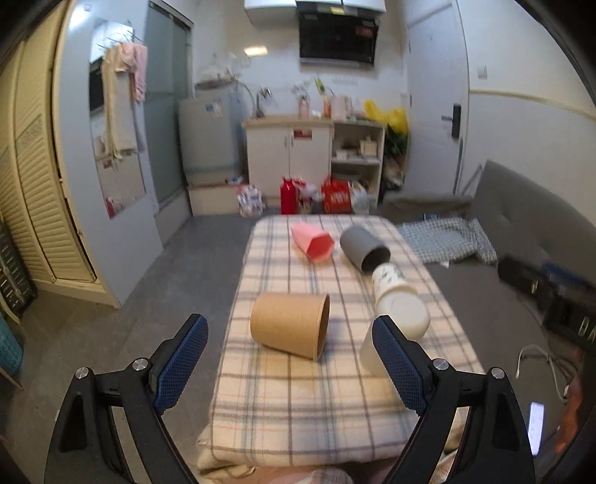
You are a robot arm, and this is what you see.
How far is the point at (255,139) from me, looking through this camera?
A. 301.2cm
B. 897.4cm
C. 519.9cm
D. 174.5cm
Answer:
D.
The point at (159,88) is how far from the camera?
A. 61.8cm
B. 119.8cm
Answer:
B.
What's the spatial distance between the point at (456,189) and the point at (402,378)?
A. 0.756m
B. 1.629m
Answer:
B.
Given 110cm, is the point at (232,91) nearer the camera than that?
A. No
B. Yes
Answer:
A.
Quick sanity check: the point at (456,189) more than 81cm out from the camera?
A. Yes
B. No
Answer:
A.
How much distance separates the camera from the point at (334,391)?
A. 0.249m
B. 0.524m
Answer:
A.
